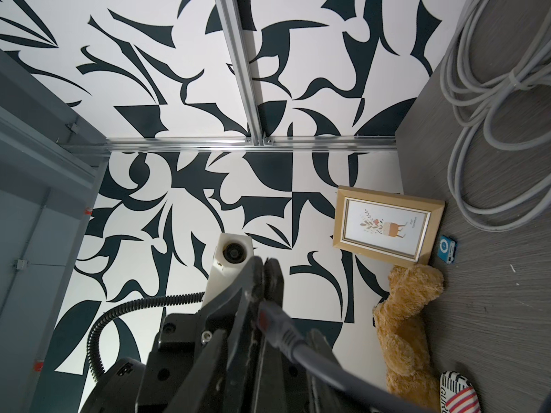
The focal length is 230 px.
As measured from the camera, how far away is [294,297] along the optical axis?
59.5cm

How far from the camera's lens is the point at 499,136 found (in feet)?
1.05

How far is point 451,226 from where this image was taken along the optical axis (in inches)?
16.23

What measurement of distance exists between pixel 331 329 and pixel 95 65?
0.79 m

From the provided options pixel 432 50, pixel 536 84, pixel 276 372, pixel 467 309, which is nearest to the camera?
pixel 276 372

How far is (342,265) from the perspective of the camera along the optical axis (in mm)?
616

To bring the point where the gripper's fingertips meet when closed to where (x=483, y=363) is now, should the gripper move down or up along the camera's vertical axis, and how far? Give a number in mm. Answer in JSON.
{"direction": "down", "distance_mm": 161}

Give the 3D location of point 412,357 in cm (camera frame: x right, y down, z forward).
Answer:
(24.8, 25.6, 42.3)

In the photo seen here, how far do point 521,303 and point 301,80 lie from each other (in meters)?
0.51

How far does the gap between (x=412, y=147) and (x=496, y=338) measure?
0.38 metres

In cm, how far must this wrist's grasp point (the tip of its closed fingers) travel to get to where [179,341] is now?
7.5

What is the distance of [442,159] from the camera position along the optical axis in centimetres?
43.8

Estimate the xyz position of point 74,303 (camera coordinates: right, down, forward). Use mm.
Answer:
(-558, 251, 624)

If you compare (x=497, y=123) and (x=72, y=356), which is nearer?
(x=497, y=123)

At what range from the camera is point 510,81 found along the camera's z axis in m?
0.28

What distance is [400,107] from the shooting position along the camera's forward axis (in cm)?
58.7

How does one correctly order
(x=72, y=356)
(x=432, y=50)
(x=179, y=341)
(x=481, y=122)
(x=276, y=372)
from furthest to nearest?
(x=72, y=356) > (x=432, y=50) > (x=481, y=122) > (x=179, y=341) > (x=276, y=372)

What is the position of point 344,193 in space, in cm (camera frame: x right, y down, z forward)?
(14.8, -2.5, 50.5)

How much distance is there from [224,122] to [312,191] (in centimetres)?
31.8

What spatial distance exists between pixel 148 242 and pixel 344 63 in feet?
2.18

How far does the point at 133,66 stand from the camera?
1.679 feet

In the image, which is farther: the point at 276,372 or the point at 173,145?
the point at 173,145

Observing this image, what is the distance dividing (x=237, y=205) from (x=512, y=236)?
57.1 centimetres

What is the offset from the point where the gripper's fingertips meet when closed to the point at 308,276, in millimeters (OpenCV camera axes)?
(88, 122, 517)

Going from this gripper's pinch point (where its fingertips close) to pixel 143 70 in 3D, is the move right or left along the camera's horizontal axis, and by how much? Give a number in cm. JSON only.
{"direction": "left", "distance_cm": 29.7}

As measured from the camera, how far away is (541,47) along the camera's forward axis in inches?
9.97

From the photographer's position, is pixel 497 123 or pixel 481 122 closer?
pixel 497 123
